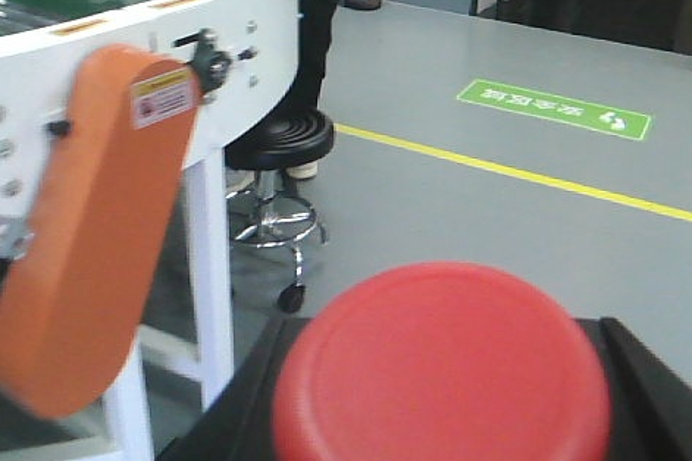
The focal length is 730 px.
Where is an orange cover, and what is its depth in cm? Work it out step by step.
Pixel: (71, 303)
Edges: (32, 412), (158, 55)
Size in the image = √((158 - 32)² + (412 - 55)²) = 379 px
True size ≈ 42.5 cm
Distance = focal length × true size / size in the image = 730 × 42.5 / 379 = 81.9 cm
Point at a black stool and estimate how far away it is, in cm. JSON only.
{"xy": [279, 143], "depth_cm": 158.0}
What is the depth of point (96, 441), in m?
1.134
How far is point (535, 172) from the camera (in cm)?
242.6
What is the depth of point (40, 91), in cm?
81.1
